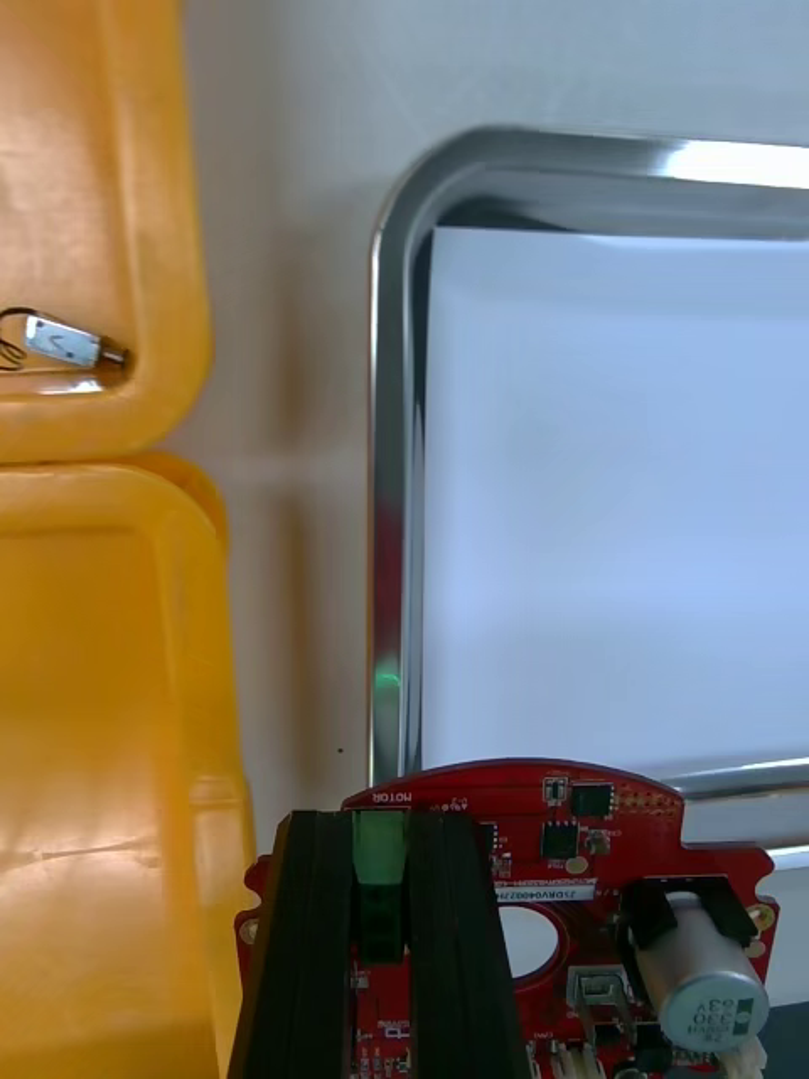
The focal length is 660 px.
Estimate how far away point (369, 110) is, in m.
0.203
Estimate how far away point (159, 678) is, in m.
0.233
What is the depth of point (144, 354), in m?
0.146
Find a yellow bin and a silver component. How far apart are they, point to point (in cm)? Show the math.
Yellow bin: pixel (125, 821), depth: about 24.4 cm
Silver component: pixel (42, 334), depth: about 19.5 cm
Difference across the image: about 16.7 cm
Depth difference = 24.4 - 19.5 = 4.9 cm
Distance = sqrt(difference across the image^2 + depth difference^2) = sqrt(16.7^2 + 4.9^2) = 17.4 cm
